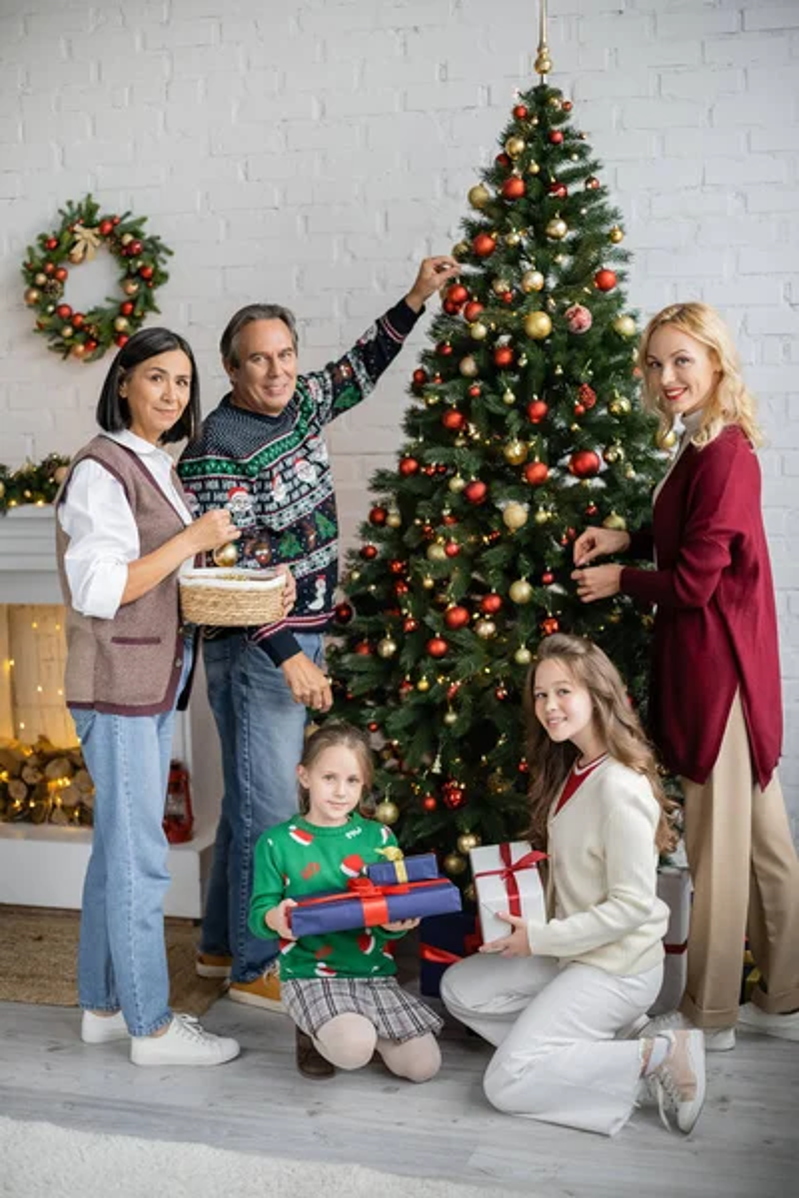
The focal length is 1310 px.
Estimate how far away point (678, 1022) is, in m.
3.049
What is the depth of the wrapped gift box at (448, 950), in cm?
328.5
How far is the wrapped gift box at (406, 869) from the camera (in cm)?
296.5
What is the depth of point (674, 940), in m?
3.217
